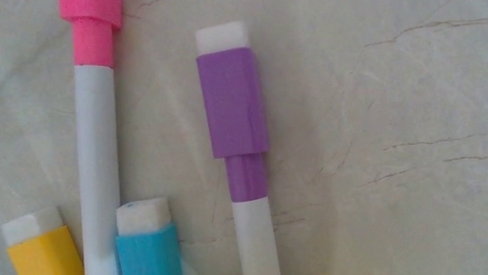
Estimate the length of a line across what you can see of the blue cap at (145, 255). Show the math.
Real size ≈ 1.5 cm
Edge pixels: (119, 261), (179, 248)
Apparent size = sqrt((179 - 119)^2 + (261 - 248)^2) = 61 px
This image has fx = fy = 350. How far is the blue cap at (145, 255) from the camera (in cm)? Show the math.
Depth = focal length * real size / apparent size = 350 * 1.5 / 61 = 8.6 cm
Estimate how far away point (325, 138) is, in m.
0.09
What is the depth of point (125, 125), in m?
0.10
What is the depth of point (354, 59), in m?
0.09
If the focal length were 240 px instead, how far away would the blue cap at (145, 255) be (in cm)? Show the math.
Depth = focal length * real size / apparent size = 240 * 1.5 / 61 = 5.9 cm
